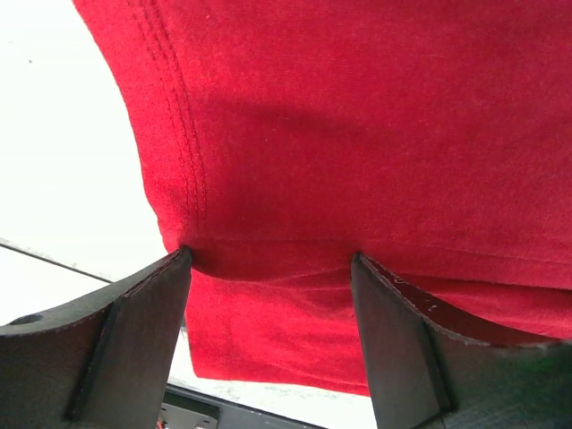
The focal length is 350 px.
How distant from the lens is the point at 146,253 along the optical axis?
0.180 m

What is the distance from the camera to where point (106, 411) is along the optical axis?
81 millimetres

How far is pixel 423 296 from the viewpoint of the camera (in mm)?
95

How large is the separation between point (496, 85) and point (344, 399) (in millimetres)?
231

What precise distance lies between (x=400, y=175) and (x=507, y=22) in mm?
51

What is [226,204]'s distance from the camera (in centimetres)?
13.2

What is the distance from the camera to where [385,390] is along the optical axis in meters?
0.099

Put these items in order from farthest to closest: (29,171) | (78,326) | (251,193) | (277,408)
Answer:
(277,408)
(29,171)
(251,193)
(78,326)

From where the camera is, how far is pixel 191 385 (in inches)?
11.51

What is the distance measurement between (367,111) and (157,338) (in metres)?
0.097

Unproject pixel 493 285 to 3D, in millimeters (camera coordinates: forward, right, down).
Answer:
(148, 88, 30)

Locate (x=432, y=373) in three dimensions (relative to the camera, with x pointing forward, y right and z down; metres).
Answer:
(0.068, 0.029, 0.031)

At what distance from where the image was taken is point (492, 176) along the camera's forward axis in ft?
0.380

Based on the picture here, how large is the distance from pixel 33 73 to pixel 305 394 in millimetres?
250

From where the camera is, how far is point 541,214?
12.3 cm

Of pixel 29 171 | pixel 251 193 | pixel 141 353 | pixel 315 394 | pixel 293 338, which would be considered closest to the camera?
pixel 141 353

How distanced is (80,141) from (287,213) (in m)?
0.088

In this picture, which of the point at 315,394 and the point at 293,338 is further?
the point at 315,394

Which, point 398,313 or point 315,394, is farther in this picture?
point 315,394

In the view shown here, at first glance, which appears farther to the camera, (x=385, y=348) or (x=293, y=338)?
(x=293, y=338)

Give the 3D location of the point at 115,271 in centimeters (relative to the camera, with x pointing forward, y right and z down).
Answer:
(19.7, -9.7, 3.3)

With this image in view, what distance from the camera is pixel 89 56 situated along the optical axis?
0.114m

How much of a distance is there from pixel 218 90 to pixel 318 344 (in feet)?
0.468
